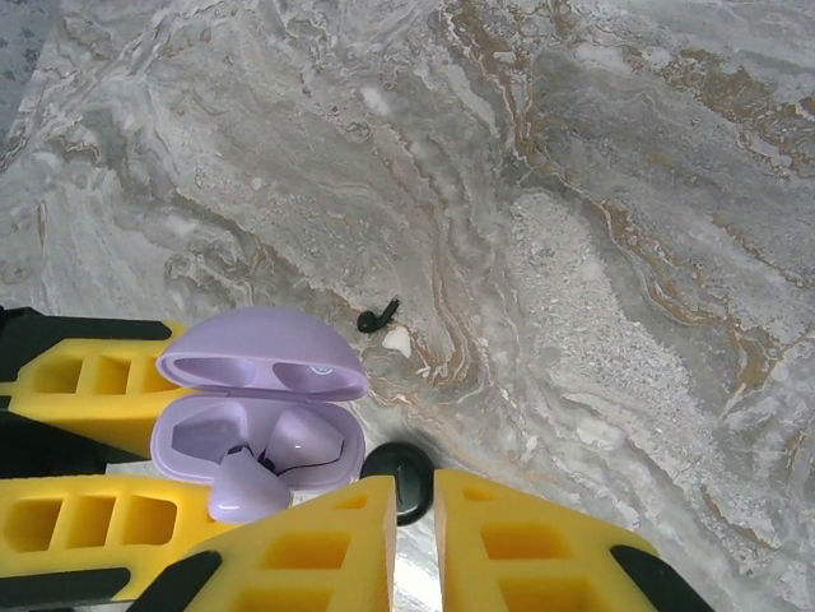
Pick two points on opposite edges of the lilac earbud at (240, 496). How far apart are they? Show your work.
Actual size ≈ 1.4 cm
Edges: (218, 519), (266, 470)
Size in pixels = sqrt((266 - 218)^2 + (519 - 470)^2) = 69 px
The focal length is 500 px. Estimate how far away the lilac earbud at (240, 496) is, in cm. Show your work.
Distance from the camera = focal length * actual size / size in pixels = 500 * 1.4 / 69 = 10.1 cm
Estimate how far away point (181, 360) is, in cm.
11.3
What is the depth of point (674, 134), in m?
0.286
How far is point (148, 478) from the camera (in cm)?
11.8
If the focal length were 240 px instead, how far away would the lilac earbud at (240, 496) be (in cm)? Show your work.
Distance from the camera = focal length * actual size / size in pixels = 240 * 1.4 / 69 = 4.9 cm
